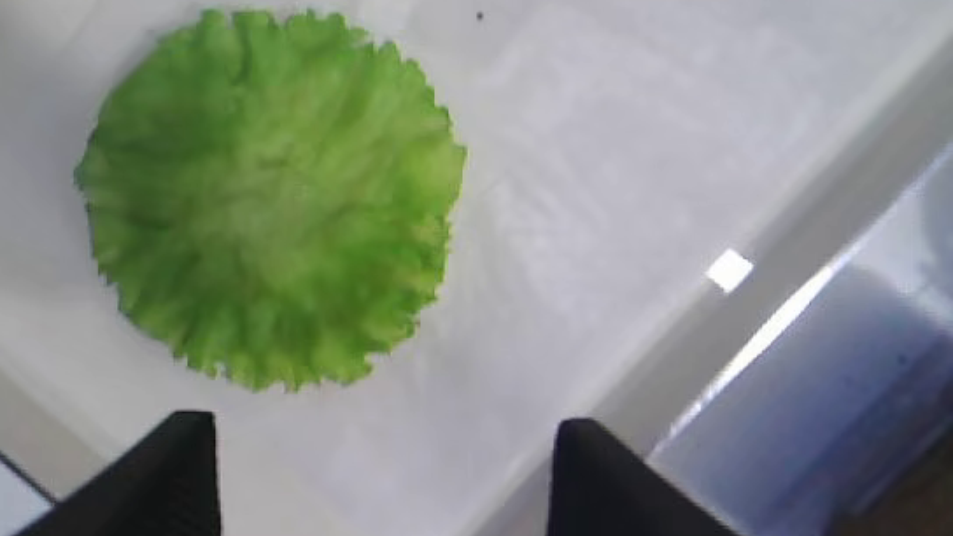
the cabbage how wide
11.6 cm.
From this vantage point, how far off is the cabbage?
26.3 cm.
